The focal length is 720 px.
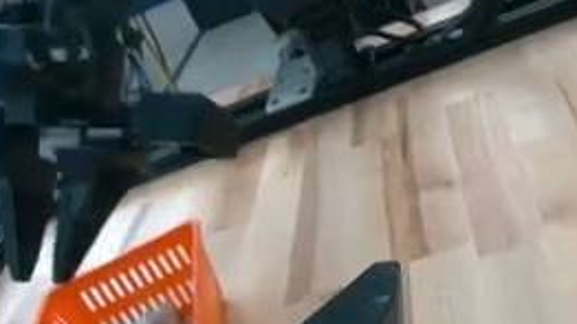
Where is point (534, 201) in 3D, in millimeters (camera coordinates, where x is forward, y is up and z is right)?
(433, -25, 155)

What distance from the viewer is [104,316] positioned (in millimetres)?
517

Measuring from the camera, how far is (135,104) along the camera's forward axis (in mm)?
381

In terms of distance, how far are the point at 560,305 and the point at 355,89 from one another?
0.373 metres

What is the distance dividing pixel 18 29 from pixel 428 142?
31.5 centimetres

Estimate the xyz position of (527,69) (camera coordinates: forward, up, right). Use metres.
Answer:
(0.588, 0.080, 0.205)

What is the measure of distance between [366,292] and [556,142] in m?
0.422

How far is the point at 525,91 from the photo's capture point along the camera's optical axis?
55.7 cm

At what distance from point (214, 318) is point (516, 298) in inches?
7.25

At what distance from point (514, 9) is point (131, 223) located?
410 millimetres

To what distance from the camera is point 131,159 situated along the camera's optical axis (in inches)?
16.04

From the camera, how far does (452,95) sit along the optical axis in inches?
23.91

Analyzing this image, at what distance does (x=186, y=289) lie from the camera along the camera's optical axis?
50.5 cm

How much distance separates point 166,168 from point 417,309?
40.4 centimetres

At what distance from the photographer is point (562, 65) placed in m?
0.563

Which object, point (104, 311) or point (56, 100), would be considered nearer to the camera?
point (56, 100)

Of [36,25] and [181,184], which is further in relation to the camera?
[181,184]

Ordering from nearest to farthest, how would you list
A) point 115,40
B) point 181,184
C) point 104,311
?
point 115,40 → point 104,311 → point 181,184

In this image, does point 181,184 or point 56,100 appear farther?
point 181,184

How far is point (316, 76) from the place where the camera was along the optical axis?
707 mm

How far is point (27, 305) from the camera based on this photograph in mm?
642

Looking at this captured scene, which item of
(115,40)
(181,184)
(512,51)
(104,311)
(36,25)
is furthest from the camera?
(181,184)

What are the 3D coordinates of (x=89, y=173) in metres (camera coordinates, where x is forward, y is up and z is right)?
(0.395, -0.006, -0.100)
